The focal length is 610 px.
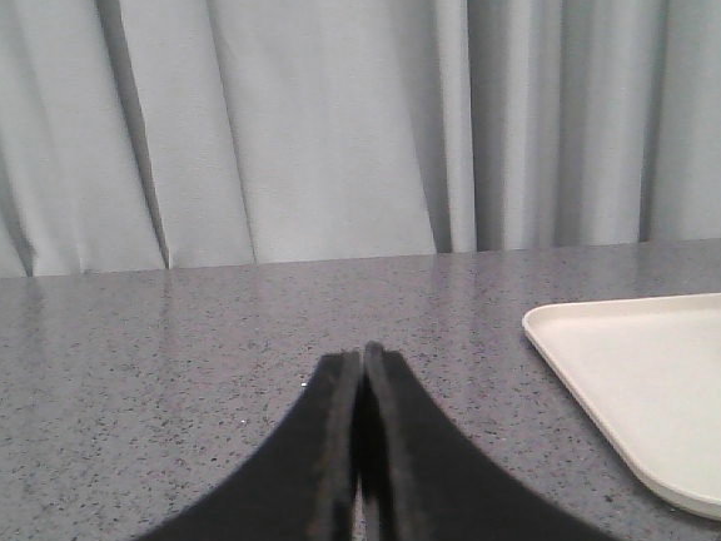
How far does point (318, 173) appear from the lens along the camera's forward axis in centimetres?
61.7

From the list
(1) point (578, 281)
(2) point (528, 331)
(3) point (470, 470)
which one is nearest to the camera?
(3) point (470, 470)

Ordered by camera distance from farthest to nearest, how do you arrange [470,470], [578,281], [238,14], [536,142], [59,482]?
[536,142] → [238,14] → [578,281] → [59,482] → [470,470]

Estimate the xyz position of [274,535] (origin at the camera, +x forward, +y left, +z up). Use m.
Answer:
(0.062, 0.008, -0.026)

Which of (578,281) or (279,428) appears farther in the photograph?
(578,281)

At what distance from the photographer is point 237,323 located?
1.579ft

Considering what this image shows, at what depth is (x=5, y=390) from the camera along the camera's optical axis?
15.49 inches

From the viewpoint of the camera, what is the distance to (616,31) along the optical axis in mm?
591

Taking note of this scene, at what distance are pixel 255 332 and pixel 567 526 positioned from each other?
40.9 centimetres

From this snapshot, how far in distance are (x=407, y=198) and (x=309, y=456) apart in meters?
0.556

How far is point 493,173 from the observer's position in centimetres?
64.7

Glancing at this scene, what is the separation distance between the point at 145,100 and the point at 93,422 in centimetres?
33.2

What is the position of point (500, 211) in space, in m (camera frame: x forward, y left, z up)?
(0.655, -0.149, 0.064)

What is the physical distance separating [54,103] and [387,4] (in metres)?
0.324

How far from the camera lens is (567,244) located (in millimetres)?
681

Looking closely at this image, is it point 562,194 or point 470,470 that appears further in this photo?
point 562,194

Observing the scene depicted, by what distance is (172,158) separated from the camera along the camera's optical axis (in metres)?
0.589

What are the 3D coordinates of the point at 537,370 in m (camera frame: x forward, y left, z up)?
(0.379, -0.108, -0.061)

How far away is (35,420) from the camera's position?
1.164 ft

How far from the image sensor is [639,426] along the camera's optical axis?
0.311 meters

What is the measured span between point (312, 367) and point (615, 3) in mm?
460

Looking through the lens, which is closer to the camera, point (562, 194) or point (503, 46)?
point (503, 46)

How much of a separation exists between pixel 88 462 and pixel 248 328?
173mm
